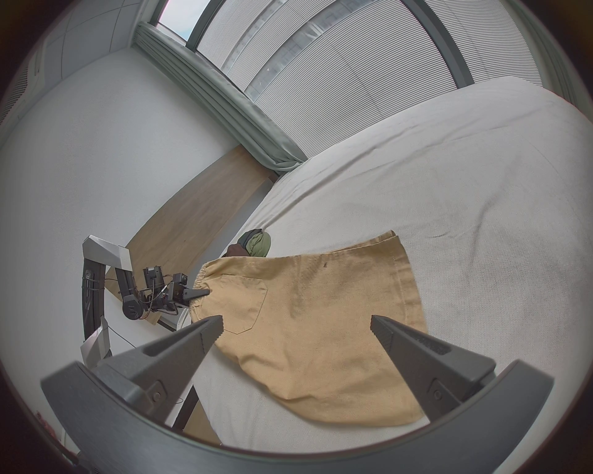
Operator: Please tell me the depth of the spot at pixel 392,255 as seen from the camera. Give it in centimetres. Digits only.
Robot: 21.9
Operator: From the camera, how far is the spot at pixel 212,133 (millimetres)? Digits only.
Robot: 1105
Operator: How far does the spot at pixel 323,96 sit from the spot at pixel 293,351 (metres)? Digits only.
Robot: 1.348
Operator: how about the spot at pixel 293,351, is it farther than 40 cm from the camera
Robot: no
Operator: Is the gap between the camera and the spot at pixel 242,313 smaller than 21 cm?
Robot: no
